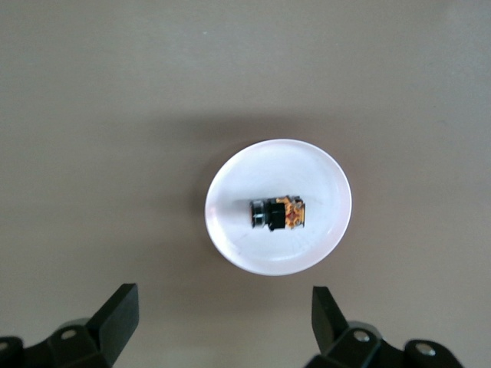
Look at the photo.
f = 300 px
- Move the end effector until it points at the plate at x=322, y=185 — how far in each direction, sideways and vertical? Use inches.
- 4.3 inches to the right, 1.3 inches up.
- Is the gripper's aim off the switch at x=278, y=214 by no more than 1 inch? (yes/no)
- No.
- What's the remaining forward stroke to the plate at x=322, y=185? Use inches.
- About 8.8 inches.
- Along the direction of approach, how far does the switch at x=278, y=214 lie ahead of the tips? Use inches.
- About 7.8 inches.
